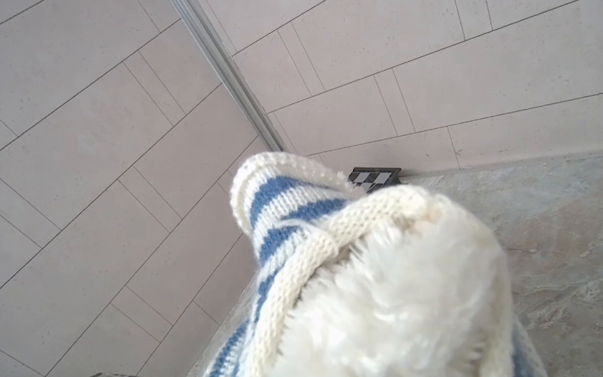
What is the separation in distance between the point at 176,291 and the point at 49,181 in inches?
10.95

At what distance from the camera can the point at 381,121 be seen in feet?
2.333

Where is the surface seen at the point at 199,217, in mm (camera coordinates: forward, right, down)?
(761, -215, 61)

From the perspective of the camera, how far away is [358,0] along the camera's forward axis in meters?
0.601

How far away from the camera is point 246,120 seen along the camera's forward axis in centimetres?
86.5

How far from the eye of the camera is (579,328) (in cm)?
34.9

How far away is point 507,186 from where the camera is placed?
55.6 cm

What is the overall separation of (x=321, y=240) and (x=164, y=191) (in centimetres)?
69.1

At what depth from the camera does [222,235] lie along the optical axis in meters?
0.791

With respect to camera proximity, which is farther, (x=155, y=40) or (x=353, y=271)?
(x=155, y=40)

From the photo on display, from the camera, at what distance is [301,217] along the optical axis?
0.309ft

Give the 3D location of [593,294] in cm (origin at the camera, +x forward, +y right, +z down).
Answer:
(36.8, 31.8, 10.8)

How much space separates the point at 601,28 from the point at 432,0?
0.211m

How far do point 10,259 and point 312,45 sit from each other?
591 mm

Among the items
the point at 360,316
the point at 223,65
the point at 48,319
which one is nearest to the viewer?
the point at 360,316

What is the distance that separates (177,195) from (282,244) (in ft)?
2.259

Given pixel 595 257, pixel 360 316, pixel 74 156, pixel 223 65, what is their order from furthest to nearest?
pixel 223 65
pixel 74 156
pixel 595 257
pixel 360 316

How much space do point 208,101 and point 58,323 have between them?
1.574 ft

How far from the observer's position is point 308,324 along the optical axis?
8.0cm

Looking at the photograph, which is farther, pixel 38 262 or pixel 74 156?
pixel 74 156

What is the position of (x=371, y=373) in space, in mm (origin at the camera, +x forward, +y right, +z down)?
(71, 15, 37)

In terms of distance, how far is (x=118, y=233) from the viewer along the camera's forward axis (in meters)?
0.656

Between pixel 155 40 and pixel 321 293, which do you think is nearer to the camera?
pixel 321 293
